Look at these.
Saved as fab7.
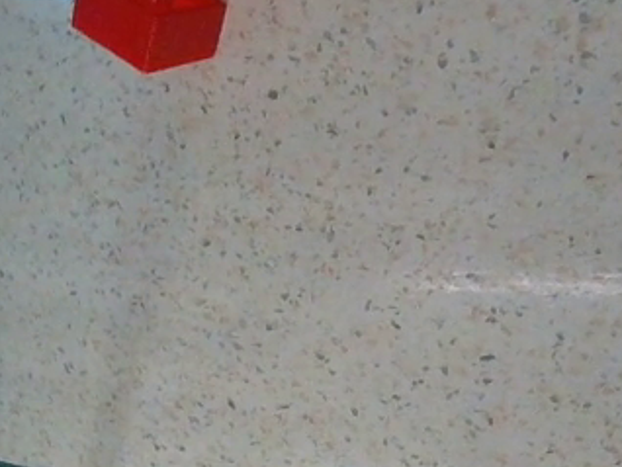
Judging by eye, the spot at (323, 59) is 239 mm from the camera.
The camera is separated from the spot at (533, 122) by 207 mm.
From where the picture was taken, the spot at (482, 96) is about 213 mm away.
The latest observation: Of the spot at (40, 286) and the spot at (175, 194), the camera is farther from the spot at (40, 286).
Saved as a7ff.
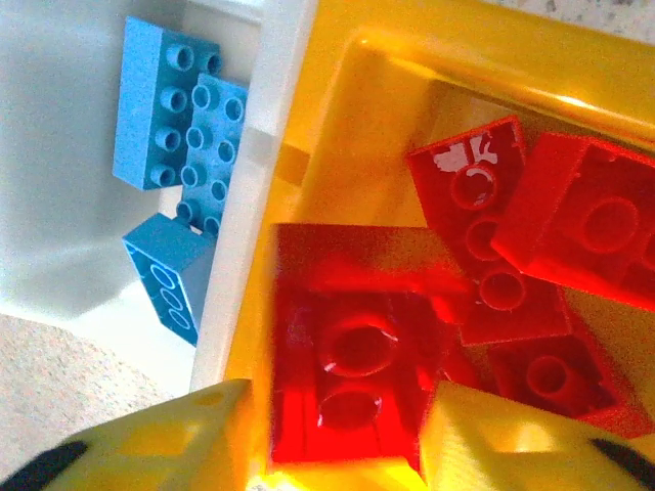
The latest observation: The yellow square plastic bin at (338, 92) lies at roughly 73 mm from the camera.
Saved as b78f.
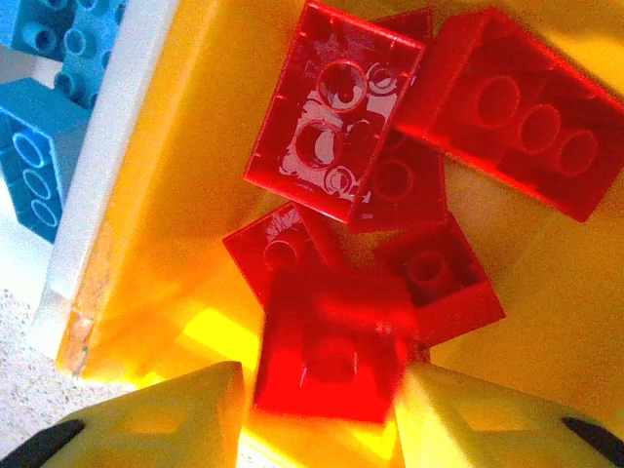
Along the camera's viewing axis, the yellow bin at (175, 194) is 93 mm out.
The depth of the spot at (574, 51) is 90 mm.
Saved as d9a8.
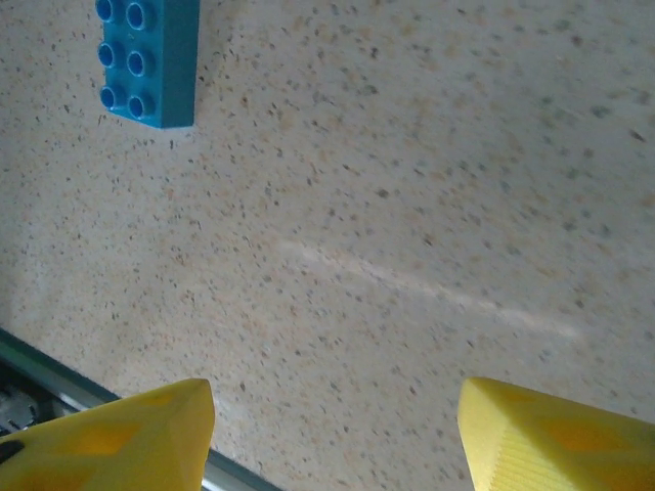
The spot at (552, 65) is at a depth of 116 mm.
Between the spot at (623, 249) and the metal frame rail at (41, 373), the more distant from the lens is the metal frame rail at (41, 373).
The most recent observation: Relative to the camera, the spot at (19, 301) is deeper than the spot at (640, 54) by 194 mm.
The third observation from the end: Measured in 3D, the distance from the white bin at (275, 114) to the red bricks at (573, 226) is 70 mm.
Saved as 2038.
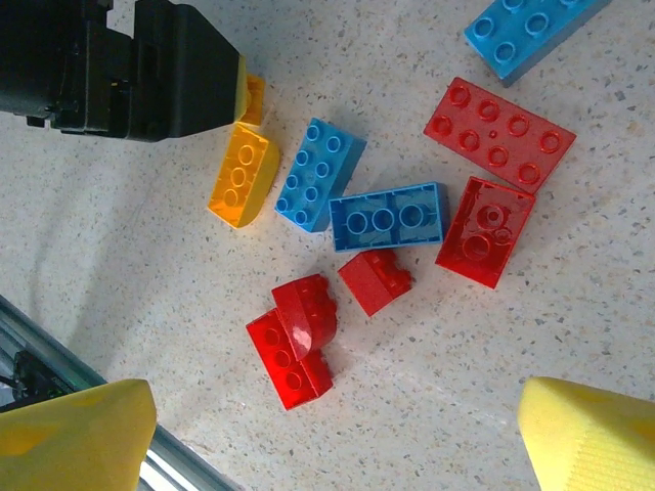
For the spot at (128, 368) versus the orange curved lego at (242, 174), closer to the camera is the orange curved lego at (242, 174).
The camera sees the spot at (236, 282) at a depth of 309 mm.
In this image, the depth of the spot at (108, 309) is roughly 396 mm.
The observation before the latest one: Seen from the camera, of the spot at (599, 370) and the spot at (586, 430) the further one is the spot at (599, 370).
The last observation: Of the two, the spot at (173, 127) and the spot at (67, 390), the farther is the spot at (67, 390).
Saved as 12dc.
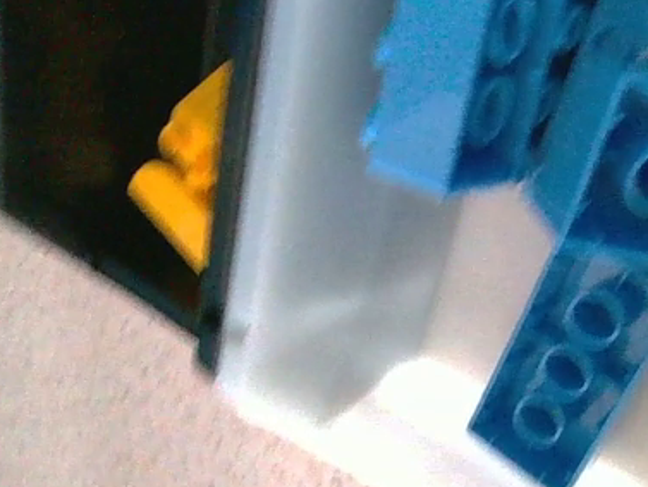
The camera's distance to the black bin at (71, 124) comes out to 236 mm.
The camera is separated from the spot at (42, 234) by 245 mm.
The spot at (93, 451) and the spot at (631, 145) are 362 mm apart.
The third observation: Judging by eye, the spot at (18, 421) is 232 mm from the camera.
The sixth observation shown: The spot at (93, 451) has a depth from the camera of 392 mm.
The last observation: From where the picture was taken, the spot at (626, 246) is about 118 mm away.
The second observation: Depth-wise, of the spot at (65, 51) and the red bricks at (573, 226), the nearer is the red bricks at (573, 226).
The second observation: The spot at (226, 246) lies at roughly 93 mm from the camera.
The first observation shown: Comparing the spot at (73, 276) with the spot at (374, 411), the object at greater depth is the spot at (73, 276).
